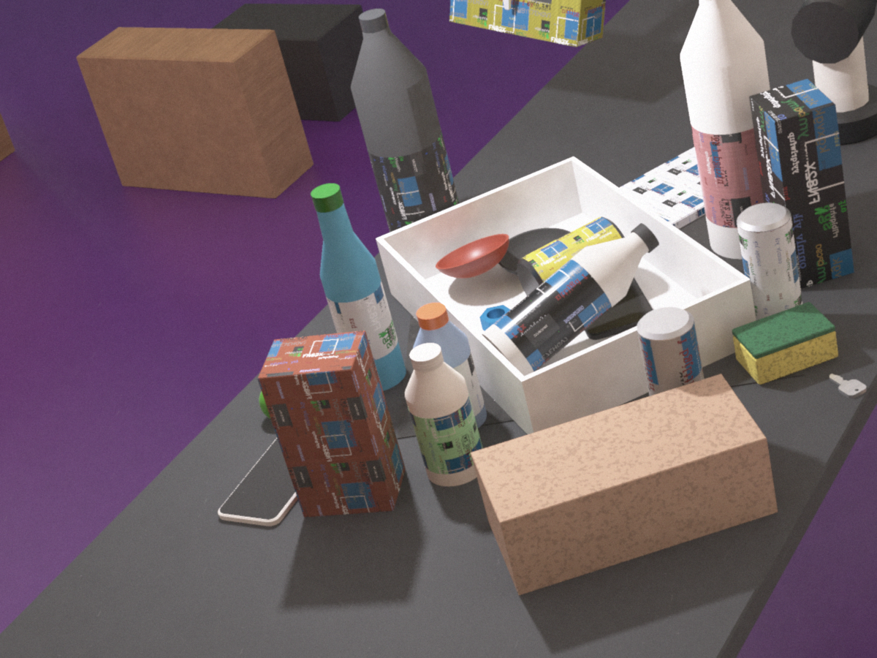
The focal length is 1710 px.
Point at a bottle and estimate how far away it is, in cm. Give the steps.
Position in the image: (569, 300)
Opposite edges: (503, 356), (652, 232)
Apparent span = √((652 - 503)² + (356 - 232)²) = 194 px
Real span ≈ 20.4 cm
Distance = focal length · real span / apparent span = 1710 · 20.4 / 194 = 179.8 cm
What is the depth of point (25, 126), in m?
5.011
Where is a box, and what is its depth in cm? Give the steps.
Position in the image: (332, 424)
Opposite edges: (306, 336), (357, 512)
Apparent span = √((357 - 306)² + (512 - 336)²) = 183 px
Real span ≈ 18.0 cm
Distance = focal length · real span / apparent span = 1710 · 18.0 / 183 = 168.2 cm
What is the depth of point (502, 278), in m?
1.968
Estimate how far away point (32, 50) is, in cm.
556.0
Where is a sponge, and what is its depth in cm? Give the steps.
Position in the image: (785, 343)
Opposite edges: (737, 360), (834, 325)
Apparent span = √((834 - 737)² + (360 - 325)²) = 103 px
Real span ≈ 10.0 cm
Distance = focal length · real span / apparent span = 1710 · 10.0 / 103 = 166.0 cm
